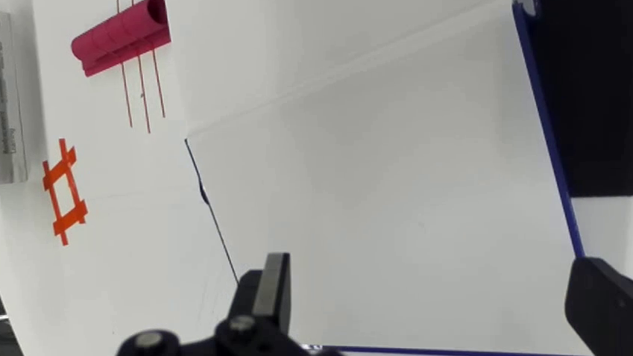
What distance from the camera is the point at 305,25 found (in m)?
0.32

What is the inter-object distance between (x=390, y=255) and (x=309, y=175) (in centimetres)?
7.4

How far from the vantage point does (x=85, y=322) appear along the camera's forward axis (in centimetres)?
66.5

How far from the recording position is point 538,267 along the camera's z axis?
0.832 feet

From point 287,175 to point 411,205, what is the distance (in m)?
0.09

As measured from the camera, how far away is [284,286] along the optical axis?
141 millimetres

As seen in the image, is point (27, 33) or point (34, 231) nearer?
point (27, 33)

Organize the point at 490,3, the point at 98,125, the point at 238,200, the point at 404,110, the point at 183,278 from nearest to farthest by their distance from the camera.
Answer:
the point at 490,3 → the point at 404,110 → the point at 238,200 → the point at 183,278 → the point at 98,125

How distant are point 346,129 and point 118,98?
0.34m

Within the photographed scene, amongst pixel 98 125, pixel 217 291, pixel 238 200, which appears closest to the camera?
pixel 238 200

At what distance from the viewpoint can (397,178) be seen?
29.4cm

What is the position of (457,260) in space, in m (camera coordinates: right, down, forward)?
(0.079, 0.046, 0.282)

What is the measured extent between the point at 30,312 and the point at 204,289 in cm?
48.2

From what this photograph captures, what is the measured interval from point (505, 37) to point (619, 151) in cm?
7.6

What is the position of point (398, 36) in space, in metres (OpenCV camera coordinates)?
(0.044, -0.075, 0.275)

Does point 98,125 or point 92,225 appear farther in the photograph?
point 92,225

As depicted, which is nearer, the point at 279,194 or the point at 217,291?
the point at 279,194

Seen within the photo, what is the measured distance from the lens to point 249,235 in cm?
38.3

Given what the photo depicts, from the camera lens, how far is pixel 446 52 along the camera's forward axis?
0.26 metres

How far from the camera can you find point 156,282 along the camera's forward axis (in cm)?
53.4

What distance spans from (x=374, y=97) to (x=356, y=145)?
31 millimetres

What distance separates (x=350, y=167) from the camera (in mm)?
312

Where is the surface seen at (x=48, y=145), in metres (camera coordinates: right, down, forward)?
(-0.355, -0.043, 0.690)
